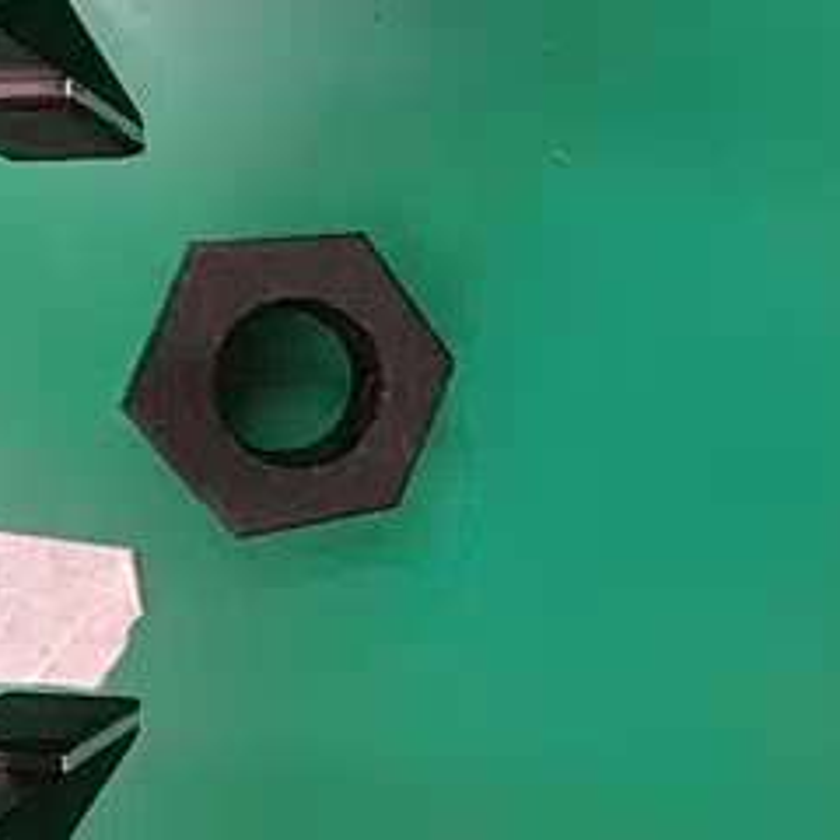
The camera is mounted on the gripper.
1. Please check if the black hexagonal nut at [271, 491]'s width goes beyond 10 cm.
No
